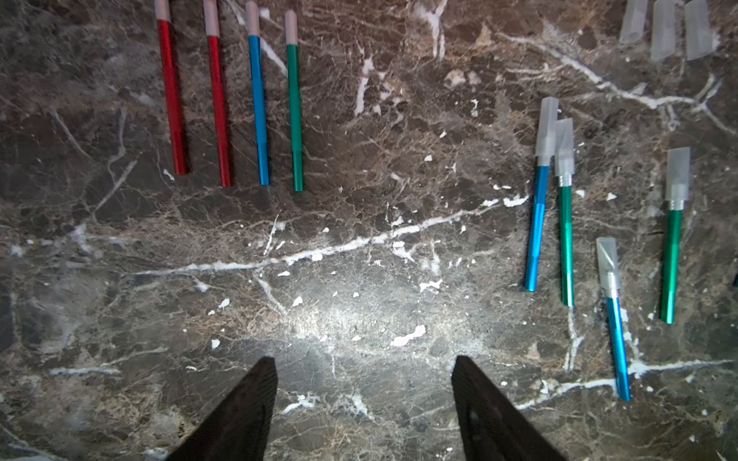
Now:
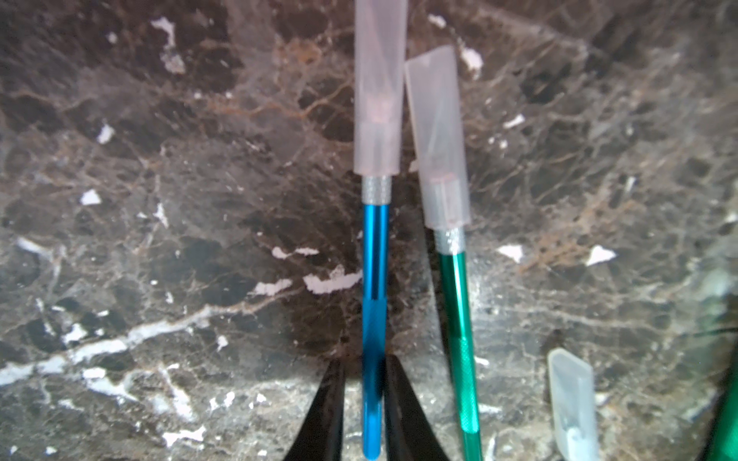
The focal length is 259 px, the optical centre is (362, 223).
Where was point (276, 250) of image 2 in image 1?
[495, 186]
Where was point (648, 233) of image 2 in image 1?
[626, 189]
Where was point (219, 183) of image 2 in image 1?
[479, 156]
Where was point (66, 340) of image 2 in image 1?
[392, 224]
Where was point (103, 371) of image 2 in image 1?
[403, 243]
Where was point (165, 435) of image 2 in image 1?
[421, 284]
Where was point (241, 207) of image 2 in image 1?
[485, 167]
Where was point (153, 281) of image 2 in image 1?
[442, 196]
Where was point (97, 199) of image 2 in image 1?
[431, 159]
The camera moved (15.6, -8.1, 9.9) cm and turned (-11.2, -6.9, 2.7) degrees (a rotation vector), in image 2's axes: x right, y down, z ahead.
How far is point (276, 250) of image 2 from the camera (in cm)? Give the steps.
Same point in image 1: (495, 186)
Lens distortion: small
Corrected for the turn = (495, 186) rotated by (11.2, 6.9, -2.7) degrees = (543, 119)
Parallax in x = 543 - 276 = 267 px
Pixels from centre = 543 - 362 = 181 px
Depth = (focal length · move right - pixels from centre · move ahead) / parallax = (259 · 15.6 - 181 · 9.9) / 267 = (4040.4 - 1791.9) / 267 = 2248.5 / 267 = 8.4 cm
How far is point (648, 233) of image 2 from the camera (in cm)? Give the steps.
Same point in image 1: (626, 189)
Lens distortion: small
Corrected for the turn = (626, 189) rotated by (11.2, 6.9, -2.7) degrees = (714, 109)
Parallax in y = 109 - 233 = -124 px
Pixels from centre = 109 - 223 = -114 px
Depth = (focal length · move down - pixels from centre · move ahead) / parallax = (259 · (-8.1) - (-114) · 9.9) / (-124) = (-2097.9 - (-1128.6)) / (-124) = -969.3 / (-124) = 7.8 cm
